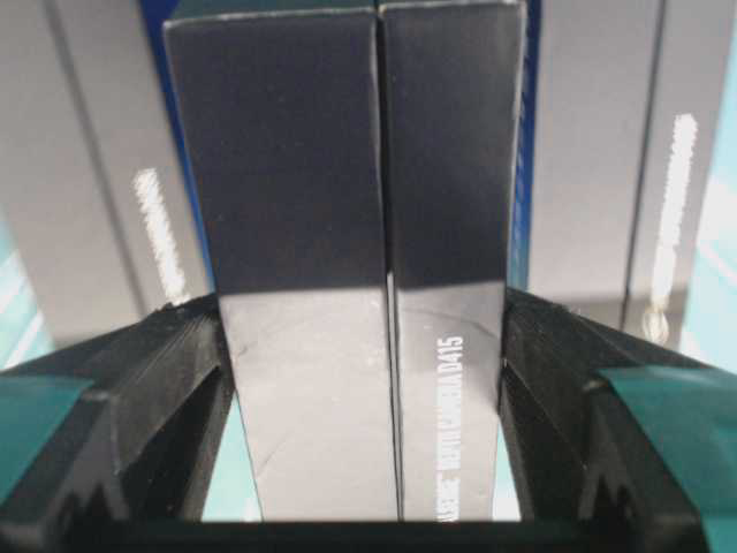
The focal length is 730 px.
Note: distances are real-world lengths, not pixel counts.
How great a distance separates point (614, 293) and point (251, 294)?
0.140 metres

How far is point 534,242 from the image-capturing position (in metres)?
0.212

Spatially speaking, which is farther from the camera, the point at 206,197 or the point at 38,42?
the point at 38,42

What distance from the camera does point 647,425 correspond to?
0.090 meters

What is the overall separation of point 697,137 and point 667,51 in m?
0.027

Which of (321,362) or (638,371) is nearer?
(638,371)

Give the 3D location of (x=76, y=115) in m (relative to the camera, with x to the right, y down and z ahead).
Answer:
(-0.072, -0.040, 0.188)

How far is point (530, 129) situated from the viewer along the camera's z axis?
0.648 ft

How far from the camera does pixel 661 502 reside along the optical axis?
0.083 metres

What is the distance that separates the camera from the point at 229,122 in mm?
102

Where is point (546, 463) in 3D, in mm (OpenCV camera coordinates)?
(33, 33, 128)

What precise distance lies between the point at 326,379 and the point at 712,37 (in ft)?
0.440

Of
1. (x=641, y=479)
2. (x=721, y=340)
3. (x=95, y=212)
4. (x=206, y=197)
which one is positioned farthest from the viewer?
(x=721, y=340)

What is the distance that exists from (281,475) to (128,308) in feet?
0.320

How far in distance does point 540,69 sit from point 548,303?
73mm

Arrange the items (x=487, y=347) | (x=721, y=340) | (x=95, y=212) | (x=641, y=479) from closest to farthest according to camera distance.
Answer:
(x=641, y=479) → (x=487, y=347) → (x=95, y=212) → (x=721, y=340)

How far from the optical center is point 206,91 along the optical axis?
0.100 meters

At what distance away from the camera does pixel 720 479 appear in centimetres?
8.6

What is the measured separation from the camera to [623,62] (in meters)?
0.186

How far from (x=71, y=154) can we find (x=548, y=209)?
13.0cm

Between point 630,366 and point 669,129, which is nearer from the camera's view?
point 630,366

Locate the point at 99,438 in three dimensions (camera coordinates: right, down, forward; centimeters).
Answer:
(-3.3, 2.1, 9.5)

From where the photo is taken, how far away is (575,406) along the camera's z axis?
0.104 metres
